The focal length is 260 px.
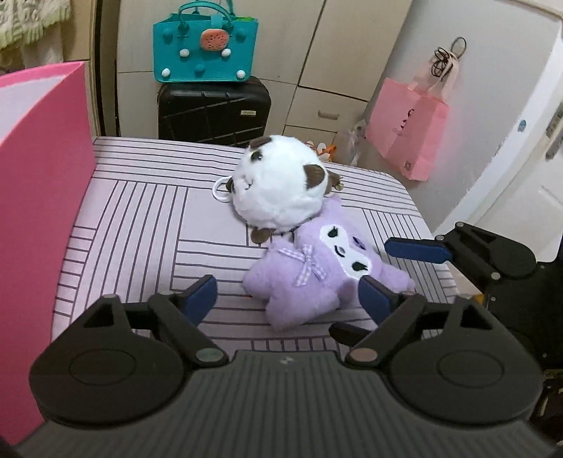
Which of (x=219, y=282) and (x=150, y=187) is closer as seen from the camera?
(x=219, y=282)

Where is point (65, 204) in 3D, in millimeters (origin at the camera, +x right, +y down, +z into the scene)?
(-168, -10, 149)

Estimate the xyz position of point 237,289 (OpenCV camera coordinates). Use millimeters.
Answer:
(-33, 51, 181)

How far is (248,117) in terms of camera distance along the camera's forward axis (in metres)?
0.777

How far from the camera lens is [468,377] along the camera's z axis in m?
0.042

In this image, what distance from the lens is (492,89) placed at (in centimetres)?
47.8

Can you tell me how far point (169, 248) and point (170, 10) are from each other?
86.5cm

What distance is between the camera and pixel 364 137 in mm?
1045

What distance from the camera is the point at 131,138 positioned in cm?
25.7

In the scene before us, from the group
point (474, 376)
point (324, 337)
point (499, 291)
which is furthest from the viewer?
point (324, 337)

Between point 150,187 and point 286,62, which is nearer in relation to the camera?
point 150,187

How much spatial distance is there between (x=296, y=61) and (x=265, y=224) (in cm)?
89.3

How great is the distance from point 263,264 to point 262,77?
0.914 m

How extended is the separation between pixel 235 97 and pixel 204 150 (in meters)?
0.529

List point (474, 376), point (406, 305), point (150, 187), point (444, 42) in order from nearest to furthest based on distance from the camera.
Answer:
point (474, 376), point (406, 305), point (150, 187), point (444, 42)

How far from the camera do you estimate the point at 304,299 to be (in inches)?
6.26

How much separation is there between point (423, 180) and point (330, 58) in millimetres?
577

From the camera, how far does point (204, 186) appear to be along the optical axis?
0.784 feet

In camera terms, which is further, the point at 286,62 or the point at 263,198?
the point at 286,62

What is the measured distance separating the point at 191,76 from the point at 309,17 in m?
0.472

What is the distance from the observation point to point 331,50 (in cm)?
85.0

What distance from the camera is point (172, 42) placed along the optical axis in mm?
566

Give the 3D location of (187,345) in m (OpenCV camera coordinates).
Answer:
(-0.027, 0.036, 0.064)
